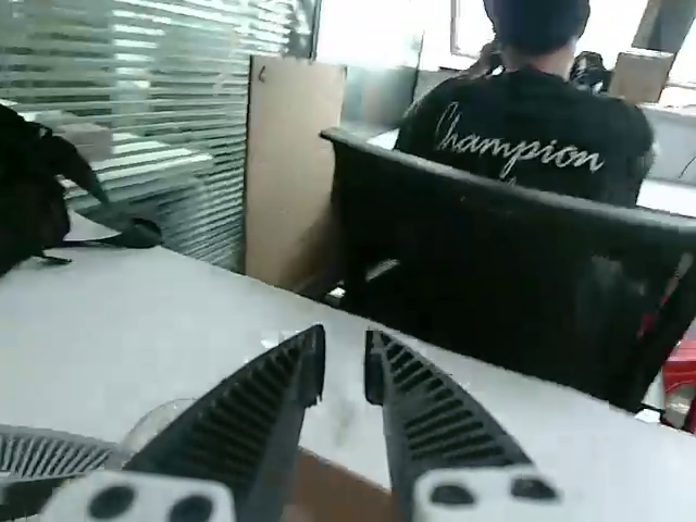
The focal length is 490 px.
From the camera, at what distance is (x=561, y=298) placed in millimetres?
553

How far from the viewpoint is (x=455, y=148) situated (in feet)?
2.735

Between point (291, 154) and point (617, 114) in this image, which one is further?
point (291, 154)

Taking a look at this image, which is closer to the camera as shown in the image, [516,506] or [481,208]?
[516,506]

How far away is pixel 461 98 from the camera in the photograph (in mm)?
856

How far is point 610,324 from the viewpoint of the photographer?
21.72 inches

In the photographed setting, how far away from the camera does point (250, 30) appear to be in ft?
3.630

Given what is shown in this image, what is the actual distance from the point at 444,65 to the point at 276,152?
1187 millimetres

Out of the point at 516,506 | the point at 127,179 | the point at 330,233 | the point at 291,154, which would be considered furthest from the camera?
the point at 330,233

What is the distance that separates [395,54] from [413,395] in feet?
6.328

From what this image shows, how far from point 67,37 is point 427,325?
705mm

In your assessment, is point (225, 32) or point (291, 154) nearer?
point (225, 32)

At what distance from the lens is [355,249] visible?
685 mm

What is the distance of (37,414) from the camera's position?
38.0cm

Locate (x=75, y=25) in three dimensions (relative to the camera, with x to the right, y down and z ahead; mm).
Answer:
(-442, -369, 766)

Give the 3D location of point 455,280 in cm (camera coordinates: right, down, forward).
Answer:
(12.1, 2.3, 61.2)

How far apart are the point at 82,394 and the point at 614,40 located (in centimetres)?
226.0

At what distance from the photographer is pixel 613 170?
2.429 ft

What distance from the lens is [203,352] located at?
1.579 ft

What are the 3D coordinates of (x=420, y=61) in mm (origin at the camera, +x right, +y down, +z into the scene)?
(271, -876, 2151)

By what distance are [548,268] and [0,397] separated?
1.732 ft

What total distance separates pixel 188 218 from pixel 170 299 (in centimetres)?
58.9

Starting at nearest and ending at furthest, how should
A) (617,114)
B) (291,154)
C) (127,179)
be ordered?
(617,114) < (127,179) < (291,154)
